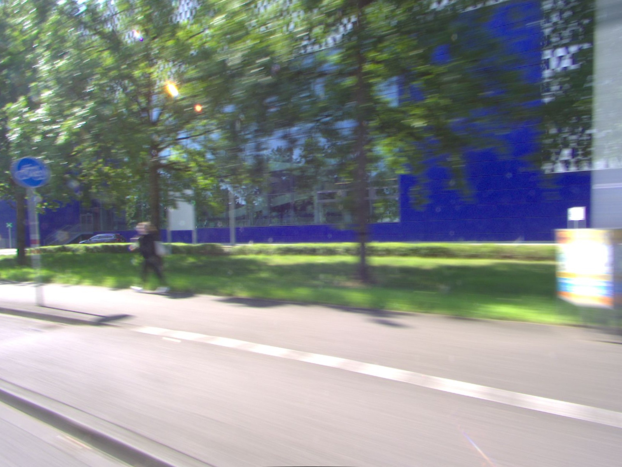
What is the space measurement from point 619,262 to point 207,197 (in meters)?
16.8

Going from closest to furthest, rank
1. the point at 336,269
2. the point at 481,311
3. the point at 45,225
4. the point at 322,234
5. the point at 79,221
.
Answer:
the point at 481,311 < the point at 336,269 < the point at 322,234 < the point at 45,225 < the point at 79,221

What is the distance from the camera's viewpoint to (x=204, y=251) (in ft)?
76.4

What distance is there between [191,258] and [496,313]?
17382 millimetres

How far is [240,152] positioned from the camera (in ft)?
29.5

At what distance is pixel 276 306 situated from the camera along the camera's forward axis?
22.6 ft

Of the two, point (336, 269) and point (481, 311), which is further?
point (336, 269)

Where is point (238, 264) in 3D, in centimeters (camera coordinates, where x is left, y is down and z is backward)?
(327, 134, -1729)

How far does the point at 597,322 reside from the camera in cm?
511

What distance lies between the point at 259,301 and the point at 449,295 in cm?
419

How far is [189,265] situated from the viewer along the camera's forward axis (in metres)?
17.7

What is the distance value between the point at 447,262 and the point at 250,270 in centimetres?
772

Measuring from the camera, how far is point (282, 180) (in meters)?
55.2

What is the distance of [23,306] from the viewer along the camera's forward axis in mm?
7819

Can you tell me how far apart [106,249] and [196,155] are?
14.8m

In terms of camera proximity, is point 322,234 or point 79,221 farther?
point 79,221

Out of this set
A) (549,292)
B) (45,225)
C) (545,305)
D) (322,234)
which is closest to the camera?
(545,305)

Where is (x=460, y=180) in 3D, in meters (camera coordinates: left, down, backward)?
(-4.34, -1.46, -11.13)

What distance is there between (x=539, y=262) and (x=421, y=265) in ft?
14.3

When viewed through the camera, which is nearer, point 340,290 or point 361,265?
point 340,290

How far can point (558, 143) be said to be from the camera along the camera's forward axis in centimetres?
835

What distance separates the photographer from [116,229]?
2223 inches

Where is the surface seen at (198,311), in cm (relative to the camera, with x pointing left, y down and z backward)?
(202, 133, -678)
